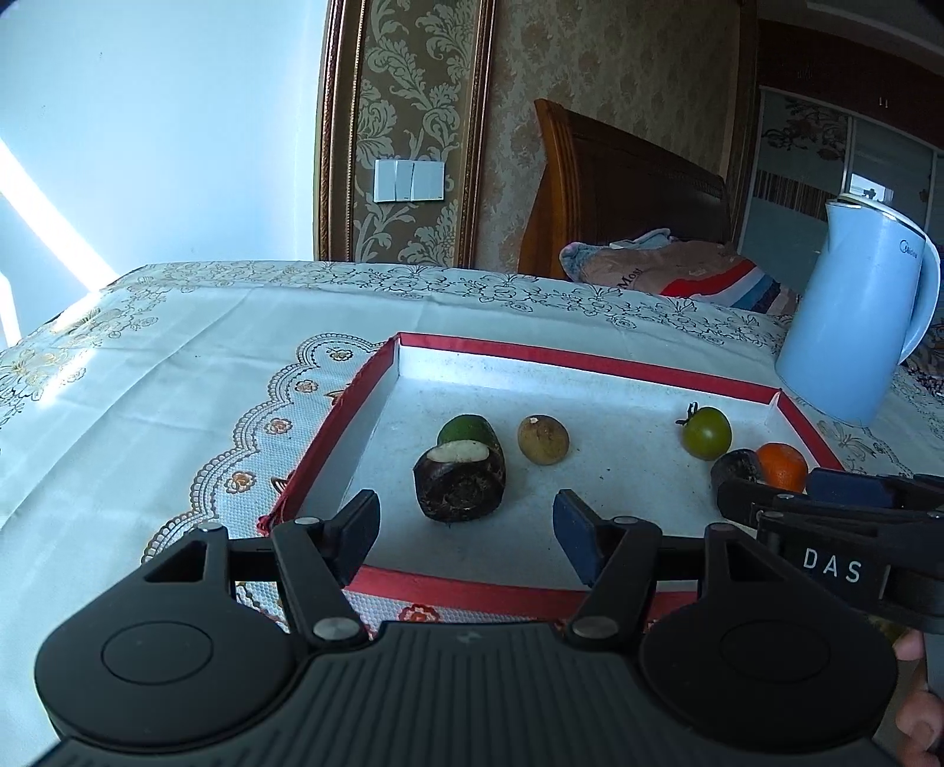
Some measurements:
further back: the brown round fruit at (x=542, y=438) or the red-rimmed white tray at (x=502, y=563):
the brown round fruit
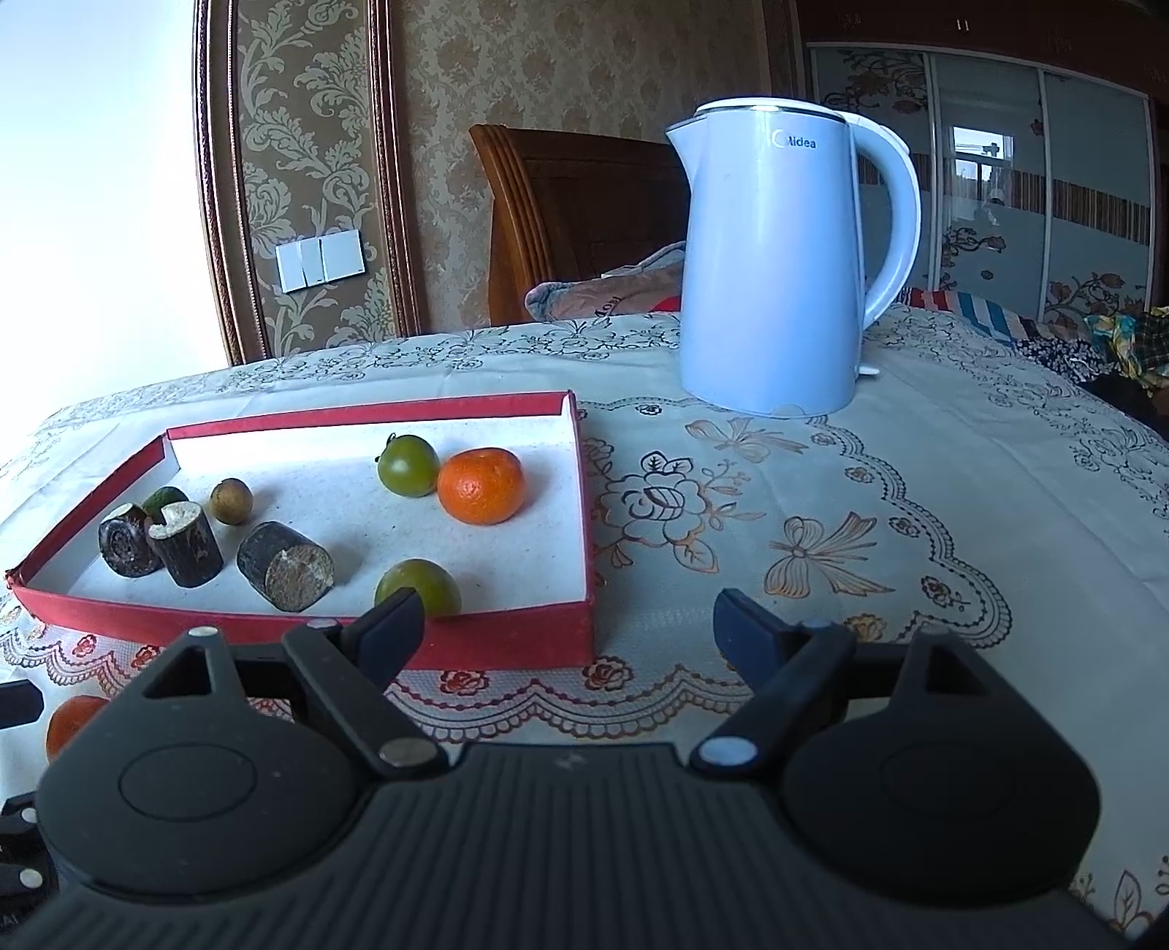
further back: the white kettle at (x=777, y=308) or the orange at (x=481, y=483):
the white kettle
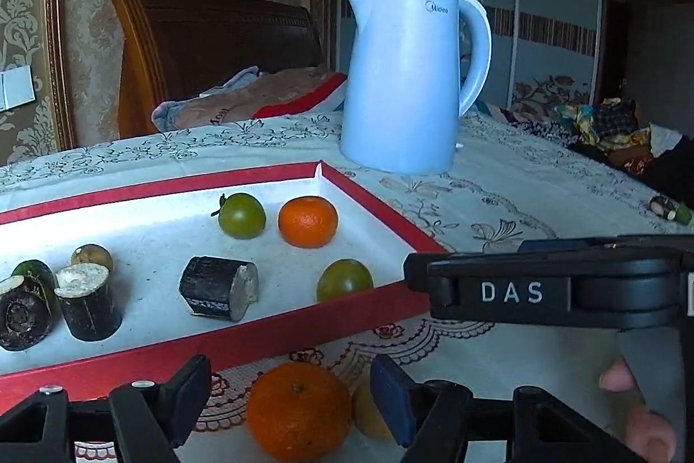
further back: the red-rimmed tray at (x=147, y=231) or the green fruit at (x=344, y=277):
the red-rimmed tray
